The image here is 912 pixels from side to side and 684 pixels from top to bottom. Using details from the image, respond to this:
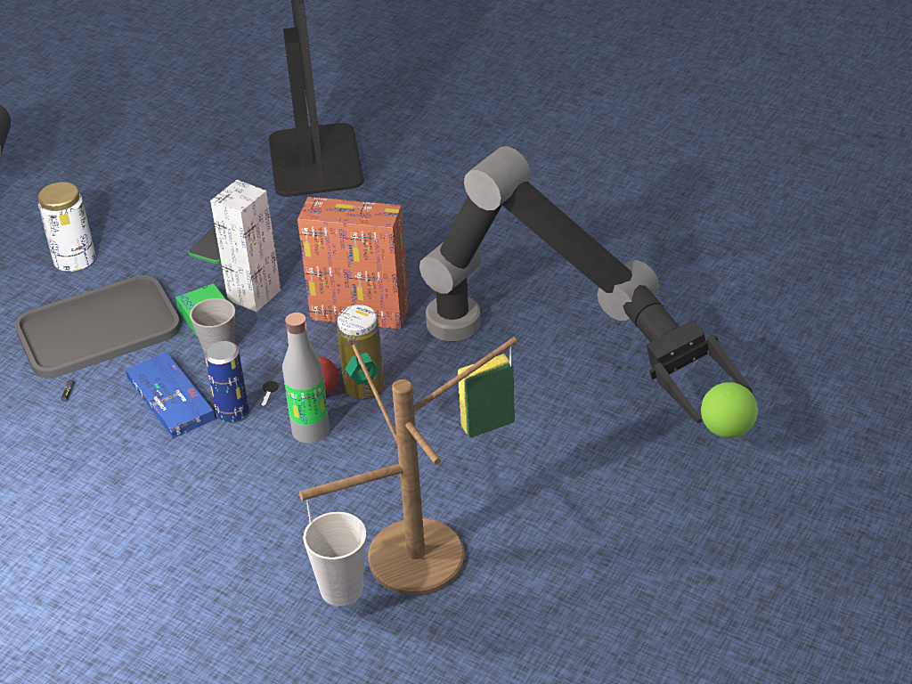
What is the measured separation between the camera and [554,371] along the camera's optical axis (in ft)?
8.42

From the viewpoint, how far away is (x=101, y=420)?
8.269 ft

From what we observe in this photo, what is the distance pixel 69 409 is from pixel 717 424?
1.04 m

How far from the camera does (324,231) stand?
8.375 feet

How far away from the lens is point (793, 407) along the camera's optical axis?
2.48m

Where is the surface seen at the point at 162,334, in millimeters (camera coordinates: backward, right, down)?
(-2652, -497, -13)

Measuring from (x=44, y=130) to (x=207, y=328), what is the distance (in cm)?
84.2

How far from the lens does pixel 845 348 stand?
2582 mm

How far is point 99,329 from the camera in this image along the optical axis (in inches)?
105.84

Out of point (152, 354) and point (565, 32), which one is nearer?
point (152, 354)

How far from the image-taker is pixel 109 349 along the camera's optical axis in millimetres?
2626

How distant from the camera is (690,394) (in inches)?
98.94

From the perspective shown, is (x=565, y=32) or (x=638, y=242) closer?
(x=638, y=242)

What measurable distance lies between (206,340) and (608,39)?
1.24 meters

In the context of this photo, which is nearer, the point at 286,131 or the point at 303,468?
the point at 303,468

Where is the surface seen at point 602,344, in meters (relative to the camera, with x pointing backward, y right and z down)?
(-2.614, 0.245, 0.004)

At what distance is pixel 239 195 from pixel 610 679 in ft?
3.38
